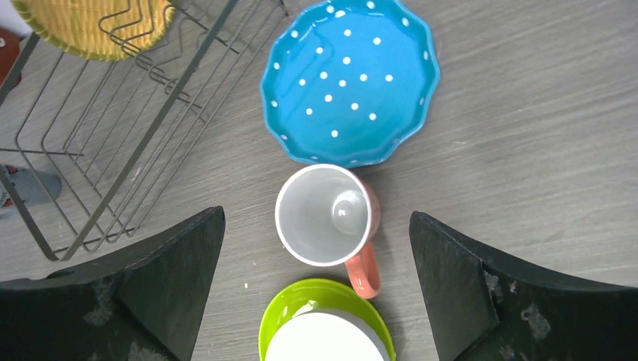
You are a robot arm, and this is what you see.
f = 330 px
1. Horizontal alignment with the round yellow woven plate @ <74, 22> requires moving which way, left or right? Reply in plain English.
Relative to the end effector, the round yellow woven plate @ <74, 22> falls on the left.
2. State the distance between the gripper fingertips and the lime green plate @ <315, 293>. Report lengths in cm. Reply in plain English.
From the end effector fingertips to the lime green plate @ <315, 293> it is 22 centimeters.
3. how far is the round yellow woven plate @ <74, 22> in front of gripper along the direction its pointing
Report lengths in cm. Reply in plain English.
Looking down the gripper's axis, the fingertips are behind the round yellow woven plate @ <74, 22> by 31 centimeters.
